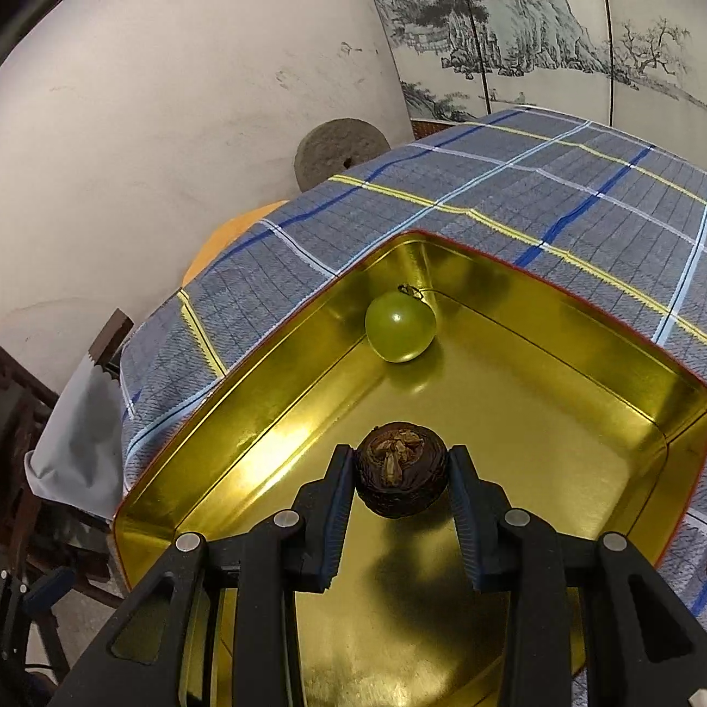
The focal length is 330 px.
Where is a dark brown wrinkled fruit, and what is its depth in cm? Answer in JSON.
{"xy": [402, 467], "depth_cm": 11.1}
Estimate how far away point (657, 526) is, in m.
0.08
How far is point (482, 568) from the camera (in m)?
0.07
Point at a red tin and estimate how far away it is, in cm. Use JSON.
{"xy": [565, 435], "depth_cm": 14.1}
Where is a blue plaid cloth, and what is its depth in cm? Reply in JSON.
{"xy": [565, 179], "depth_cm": 25.2}
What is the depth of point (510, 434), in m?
0.15
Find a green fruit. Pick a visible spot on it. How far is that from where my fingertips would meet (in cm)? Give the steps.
Where the fingertips would meet: at (403, 459), depth ≈ 12.9 cm
Green fruit: at (400, 326), depth ≈ 15.9 cm
Ahead = object depth - fingertip depth = 15.9 - 12.9 = 3.0 cm
Right of the fingertips ≈ -0.1 cm
Down from the fingertips ≈ -5.6 cm
Distance = √(ahead² + right² + down²) = √(3.0² + (-0.1)² + (-5.6)²) = 6.4 cm
